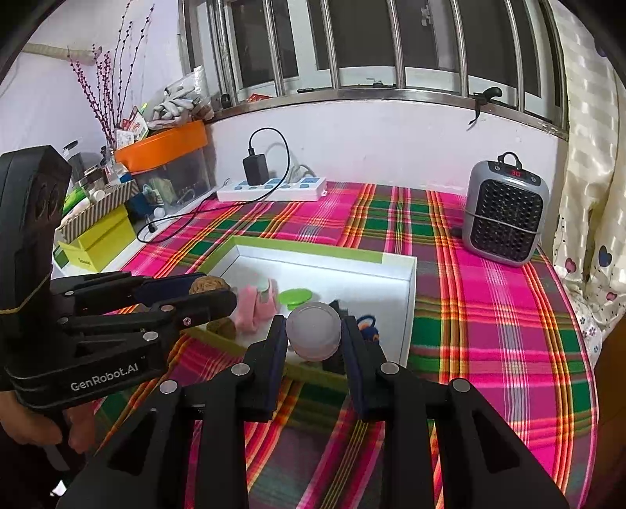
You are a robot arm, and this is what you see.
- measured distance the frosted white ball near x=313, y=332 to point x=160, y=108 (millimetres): 597
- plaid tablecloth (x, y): x=489, y=333
